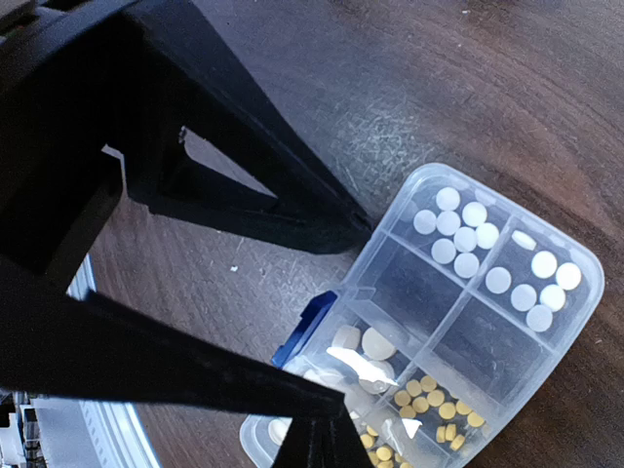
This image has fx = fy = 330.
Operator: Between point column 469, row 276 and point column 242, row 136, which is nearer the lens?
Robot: point column 242, row 136
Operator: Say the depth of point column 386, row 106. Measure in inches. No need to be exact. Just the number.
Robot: 5
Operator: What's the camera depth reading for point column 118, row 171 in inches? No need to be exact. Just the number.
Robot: 3
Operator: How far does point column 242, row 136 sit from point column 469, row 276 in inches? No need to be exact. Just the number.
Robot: 3
